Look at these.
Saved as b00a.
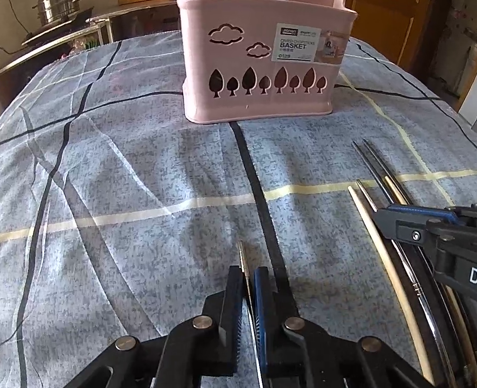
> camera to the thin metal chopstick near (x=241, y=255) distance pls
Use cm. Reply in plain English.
It's 13.3 cm away.
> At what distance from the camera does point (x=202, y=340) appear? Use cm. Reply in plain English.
6.9 cm.
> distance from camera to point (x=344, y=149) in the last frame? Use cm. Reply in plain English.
The camera is 19.3 cm from point (x=344, y=149) in the last frame.
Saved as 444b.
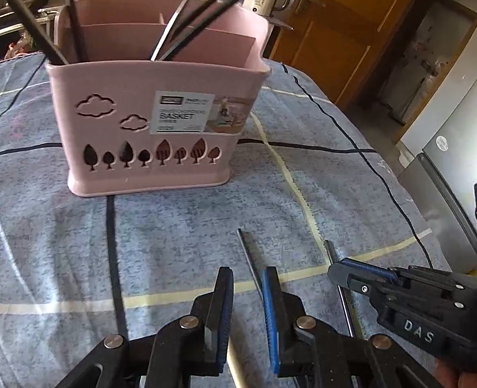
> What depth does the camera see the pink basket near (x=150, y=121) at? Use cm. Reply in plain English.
Approximately 15.2 cm.
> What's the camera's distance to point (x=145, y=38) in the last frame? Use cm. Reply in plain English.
13.9 cm or so.
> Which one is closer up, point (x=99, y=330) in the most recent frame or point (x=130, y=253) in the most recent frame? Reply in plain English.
Point (x=99, y=330) in the most recent frame is in front.
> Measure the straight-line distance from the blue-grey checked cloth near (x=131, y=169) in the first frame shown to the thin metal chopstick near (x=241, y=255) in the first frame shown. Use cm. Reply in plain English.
Roughly 10.2 cm.
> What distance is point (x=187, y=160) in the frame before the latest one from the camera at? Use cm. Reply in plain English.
That's 17.5 cm.
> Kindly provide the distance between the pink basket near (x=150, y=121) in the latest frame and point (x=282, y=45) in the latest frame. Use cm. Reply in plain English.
Straight line: 136.3 cm.
